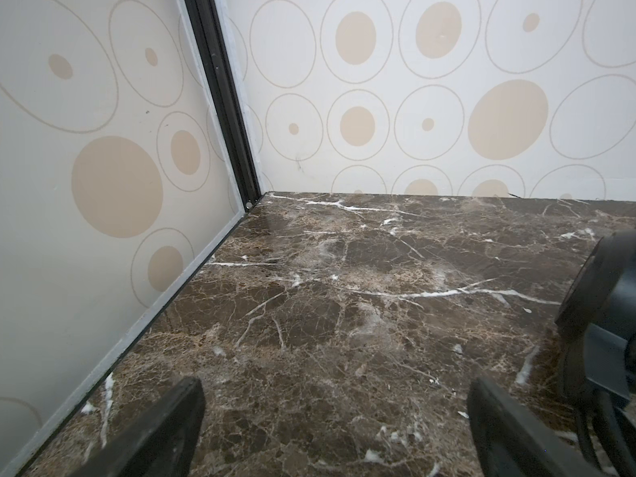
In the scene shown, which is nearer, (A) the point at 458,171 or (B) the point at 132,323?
(B) the point at 132,323

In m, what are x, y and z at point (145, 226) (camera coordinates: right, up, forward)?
(-0.212, 0.014, 0.350)

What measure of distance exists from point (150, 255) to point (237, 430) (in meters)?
0.248

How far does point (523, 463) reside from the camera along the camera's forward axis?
6.3cm

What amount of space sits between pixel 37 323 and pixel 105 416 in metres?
0.107

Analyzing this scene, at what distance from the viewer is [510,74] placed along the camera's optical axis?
0.356 meters

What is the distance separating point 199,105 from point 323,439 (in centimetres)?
44.3

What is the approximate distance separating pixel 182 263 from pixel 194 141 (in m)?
0.172

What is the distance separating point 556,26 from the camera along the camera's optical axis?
1.048 ft

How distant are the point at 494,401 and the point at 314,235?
0.312m

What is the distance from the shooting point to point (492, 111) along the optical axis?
0.383m

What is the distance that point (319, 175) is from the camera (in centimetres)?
50.5

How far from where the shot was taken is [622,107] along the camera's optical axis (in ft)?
1.115

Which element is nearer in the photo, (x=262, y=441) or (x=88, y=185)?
(x=262, y=441)

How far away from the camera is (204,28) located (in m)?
0.404

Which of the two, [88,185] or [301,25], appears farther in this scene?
[301,25]

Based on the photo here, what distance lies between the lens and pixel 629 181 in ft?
1.237

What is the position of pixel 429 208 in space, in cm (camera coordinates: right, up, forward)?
(17.0, 4.2, 39.9)

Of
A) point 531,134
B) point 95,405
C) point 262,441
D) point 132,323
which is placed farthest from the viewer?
point 531,134

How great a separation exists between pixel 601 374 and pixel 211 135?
1.679 feet

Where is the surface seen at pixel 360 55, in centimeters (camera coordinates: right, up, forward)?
(6.4, 24.9, 39.2)

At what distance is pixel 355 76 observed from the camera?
407 millimetres

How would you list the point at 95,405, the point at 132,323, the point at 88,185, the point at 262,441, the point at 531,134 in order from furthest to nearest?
the point at 531,134 → the point at 132,323 → the point at 88,185 → the point at 95,405 → the point at 262,441
